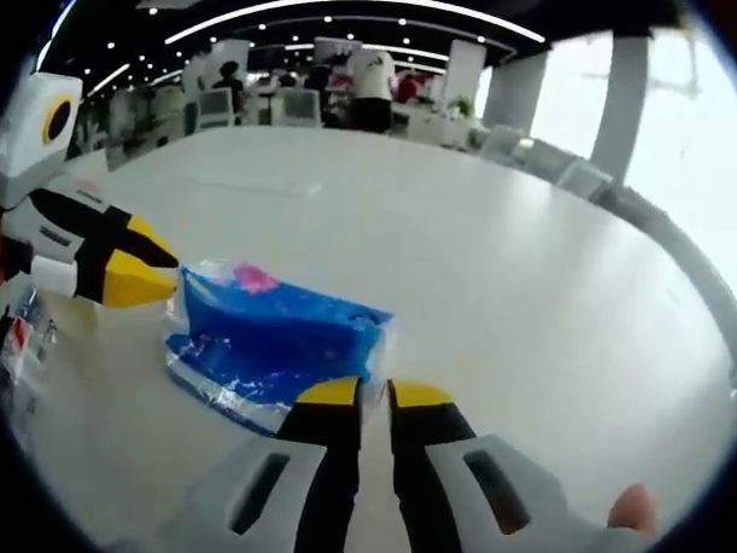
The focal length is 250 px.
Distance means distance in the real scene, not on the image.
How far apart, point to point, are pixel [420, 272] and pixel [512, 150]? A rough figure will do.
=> ~2415 millimeters
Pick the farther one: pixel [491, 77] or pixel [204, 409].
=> It's pixel [491, 77].
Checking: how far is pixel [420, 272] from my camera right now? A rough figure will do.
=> Approximately 236 millimeters.
